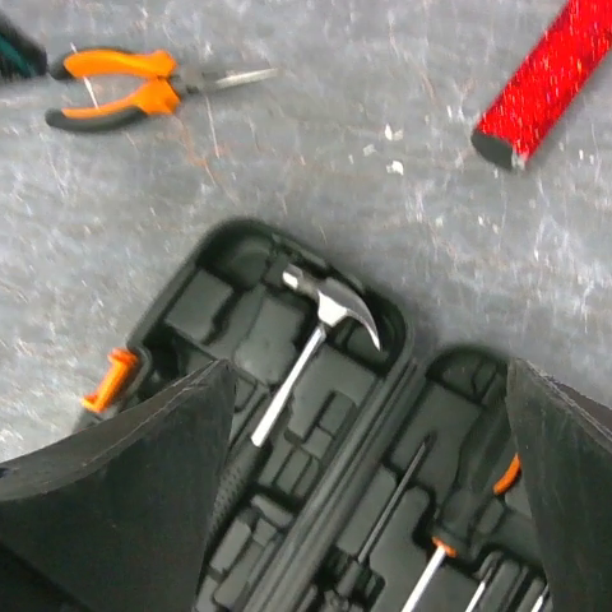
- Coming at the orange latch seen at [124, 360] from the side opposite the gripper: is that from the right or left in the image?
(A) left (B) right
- (A) left
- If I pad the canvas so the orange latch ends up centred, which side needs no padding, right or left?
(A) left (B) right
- (B) right
